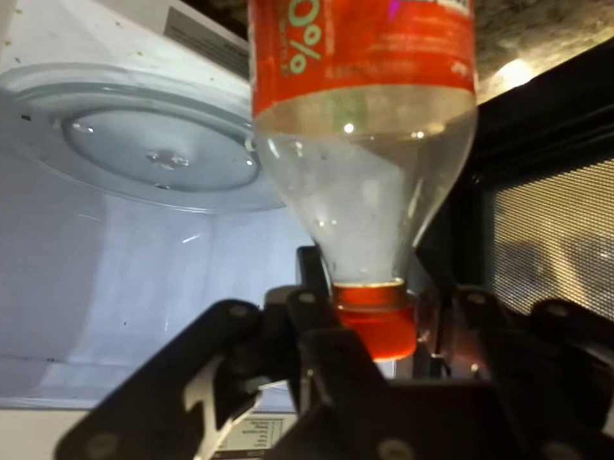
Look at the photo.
The Coke bottle at <364, 146> lies at roughly 5 inches from the camera.
Measured from the camera, the spot at pixel <494, 333> is 4 inches away.
When the spot at pixel <353, 365> and the spot at pixel <369, 82> are compared by distance to the camera, the closer is the spot at pixel <353, 365>.
The spot at pixel <6, 282> appears at a camera distance of 19 inches.
The camera's distance to the spot at pixel <513, 344> comes out to 4 inches.
